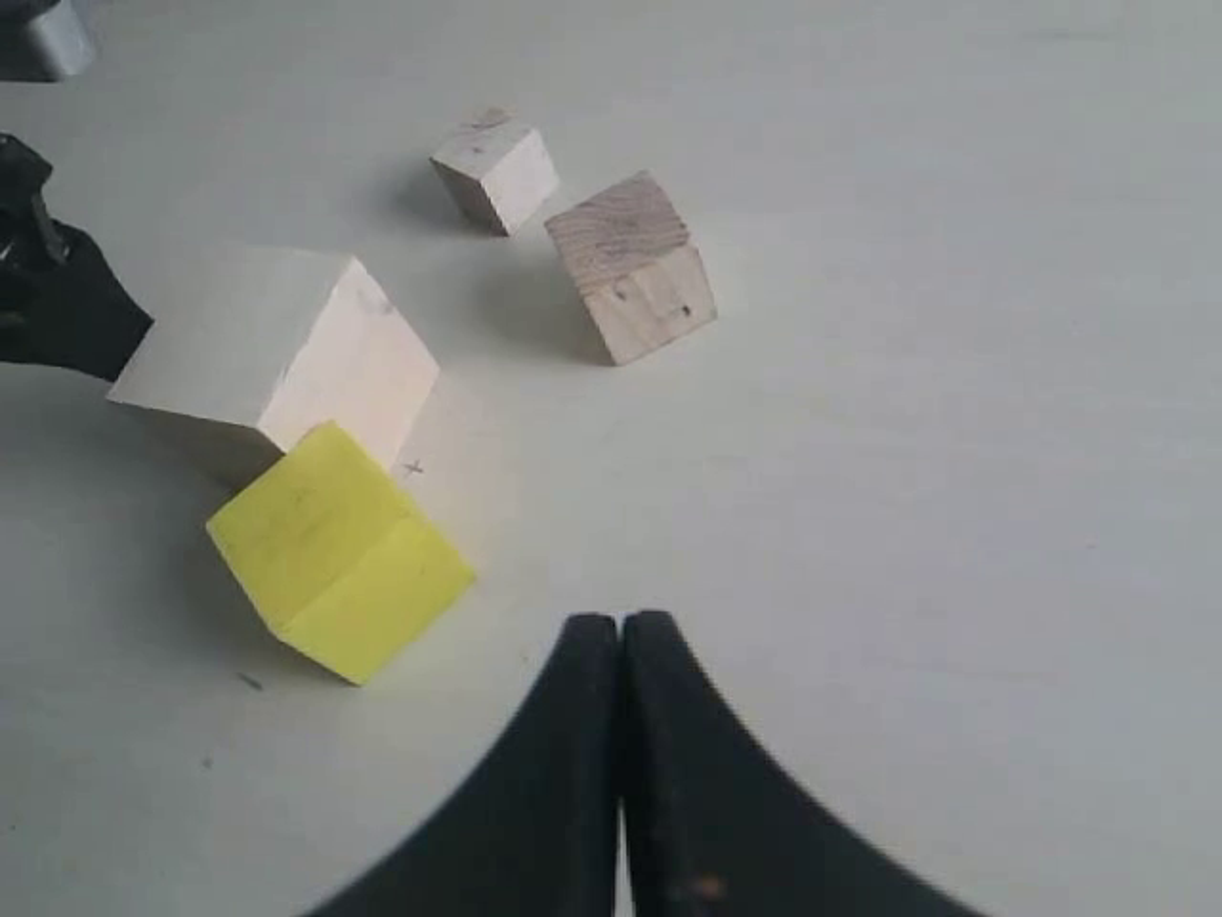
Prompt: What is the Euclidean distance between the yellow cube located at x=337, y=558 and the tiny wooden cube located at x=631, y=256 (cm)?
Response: 15.7 cm

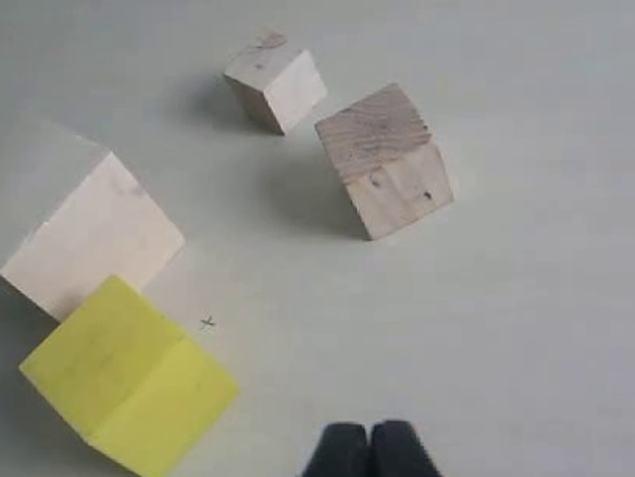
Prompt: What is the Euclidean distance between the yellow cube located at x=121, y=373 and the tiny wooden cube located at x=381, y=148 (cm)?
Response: 15.9 cm

